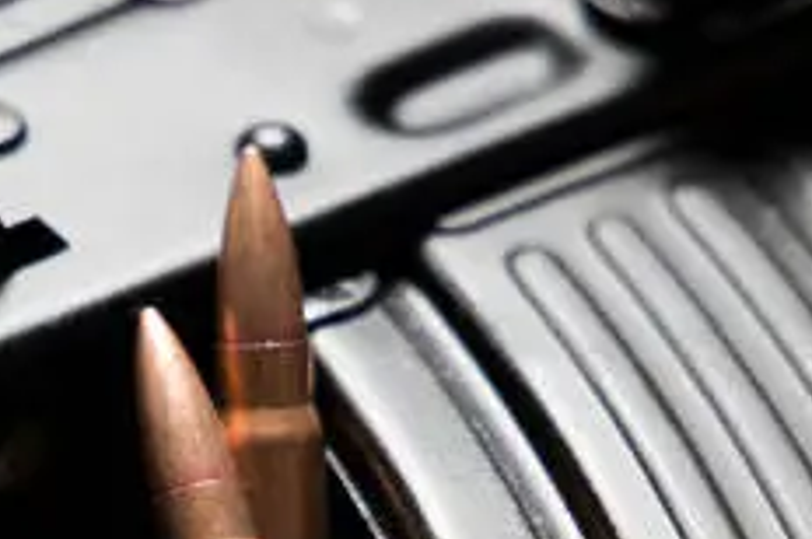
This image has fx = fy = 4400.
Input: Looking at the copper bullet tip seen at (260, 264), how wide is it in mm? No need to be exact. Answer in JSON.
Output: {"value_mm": 7}
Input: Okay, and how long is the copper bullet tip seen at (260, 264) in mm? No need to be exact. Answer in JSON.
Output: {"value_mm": 19}
